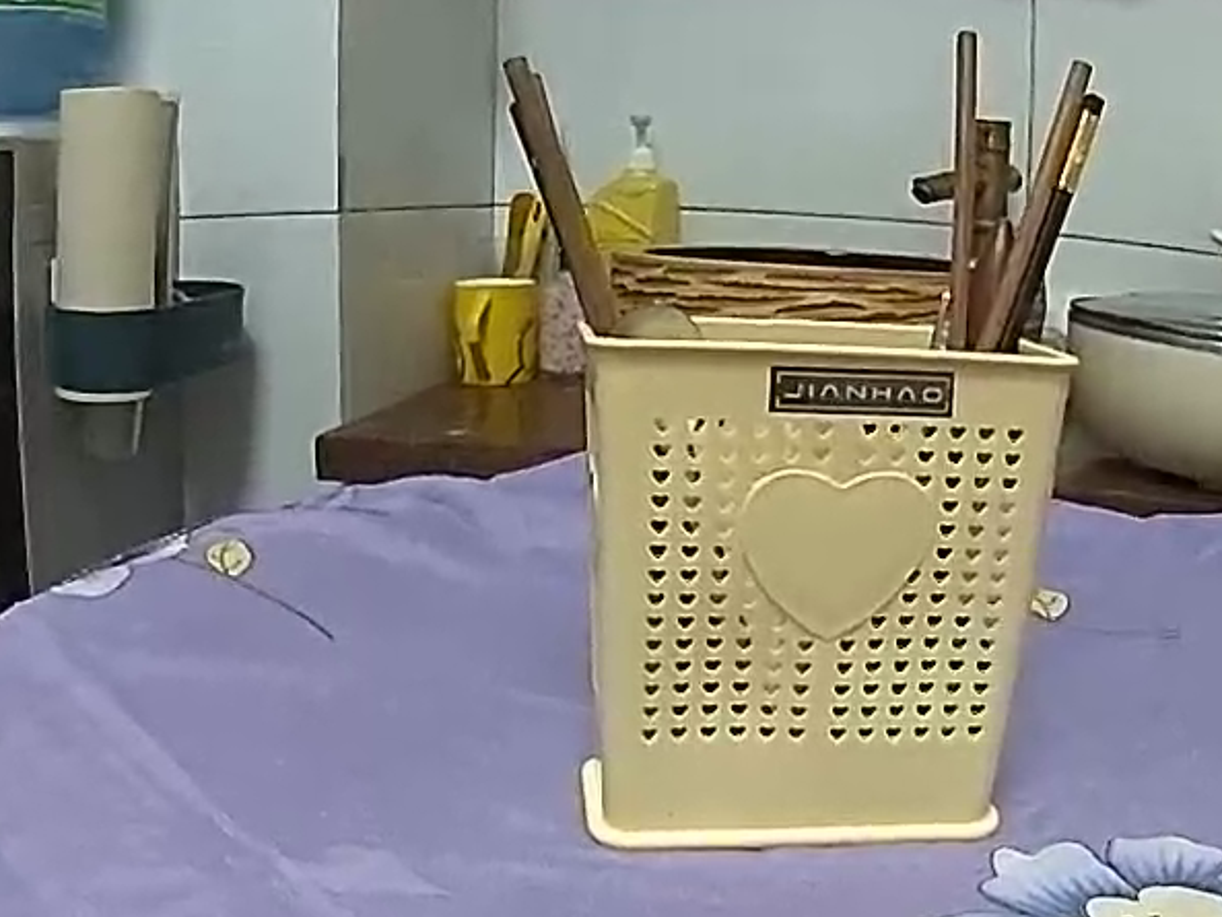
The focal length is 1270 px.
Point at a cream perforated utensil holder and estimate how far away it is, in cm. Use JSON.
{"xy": [821, 503], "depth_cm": 34.9}
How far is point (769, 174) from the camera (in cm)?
130.5
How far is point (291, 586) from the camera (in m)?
0.606
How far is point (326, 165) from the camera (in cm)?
101.4
